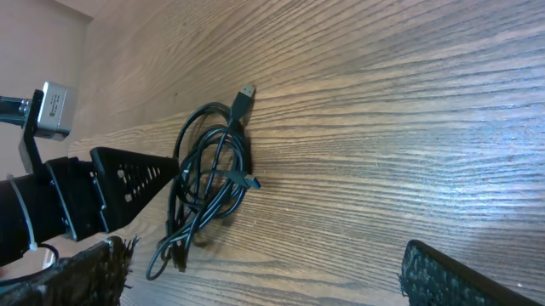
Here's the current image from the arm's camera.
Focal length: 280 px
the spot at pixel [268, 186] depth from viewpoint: 268 mm
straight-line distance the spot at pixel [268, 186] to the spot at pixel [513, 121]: 186 mm
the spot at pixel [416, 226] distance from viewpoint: 178 mm
